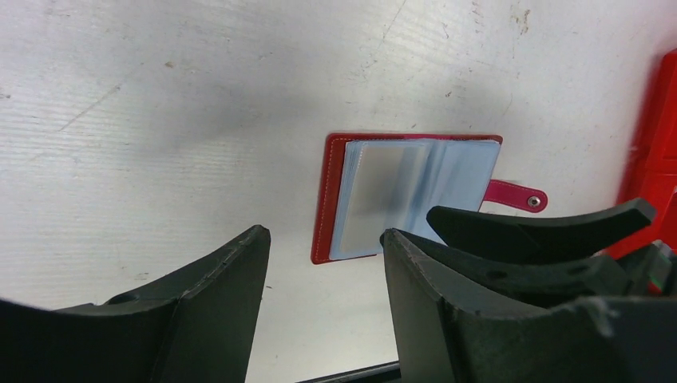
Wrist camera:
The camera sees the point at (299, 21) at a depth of 18.6 cm.
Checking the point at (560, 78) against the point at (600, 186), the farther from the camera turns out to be the point at (600, 186).
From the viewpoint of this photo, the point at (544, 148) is 32.1 cm away.
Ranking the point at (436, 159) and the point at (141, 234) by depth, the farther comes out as the point at (436, 159).
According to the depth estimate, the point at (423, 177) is 26.6 cm from the camera.
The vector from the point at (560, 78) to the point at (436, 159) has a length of 13.5 cm.
